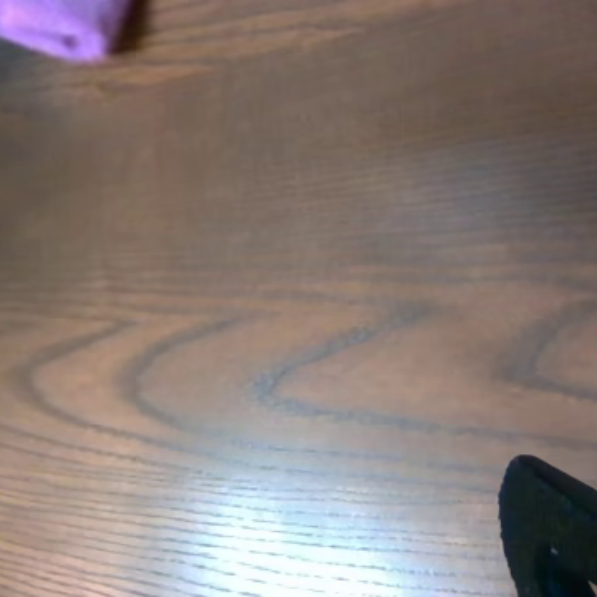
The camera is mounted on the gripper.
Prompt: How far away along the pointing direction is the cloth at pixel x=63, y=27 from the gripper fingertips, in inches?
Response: 14.4 inches

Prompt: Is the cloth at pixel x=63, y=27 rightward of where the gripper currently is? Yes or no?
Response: no

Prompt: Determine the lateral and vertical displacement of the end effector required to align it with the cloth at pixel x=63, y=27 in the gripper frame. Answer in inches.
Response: left by 5.1 inches, up by 3.5 inches

